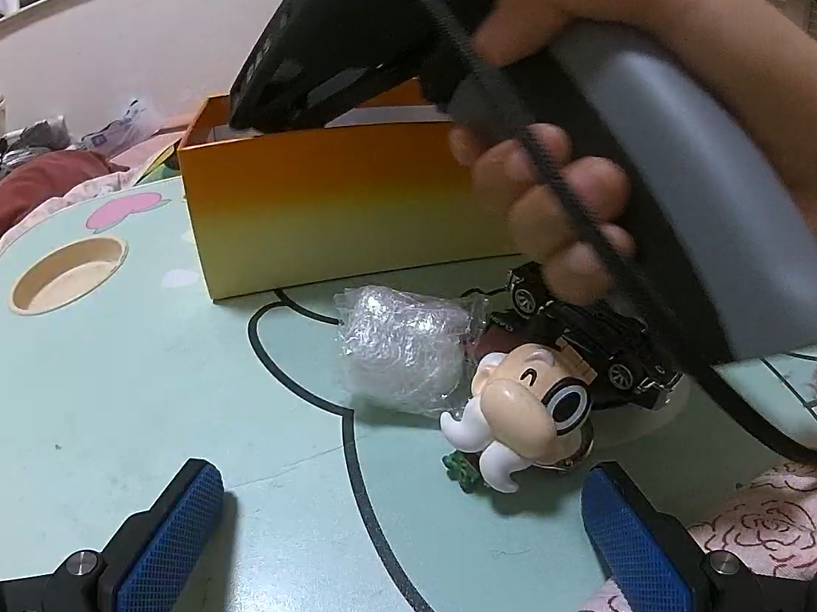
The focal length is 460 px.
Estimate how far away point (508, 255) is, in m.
0.226
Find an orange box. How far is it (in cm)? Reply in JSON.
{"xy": [367, 192], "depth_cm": 17.7}
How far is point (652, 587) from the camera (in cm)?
7.1
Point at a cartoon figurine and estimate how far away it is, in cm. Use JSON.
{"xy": [528, 410], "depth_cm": 10.7}
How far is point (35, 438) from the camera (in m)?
0.134
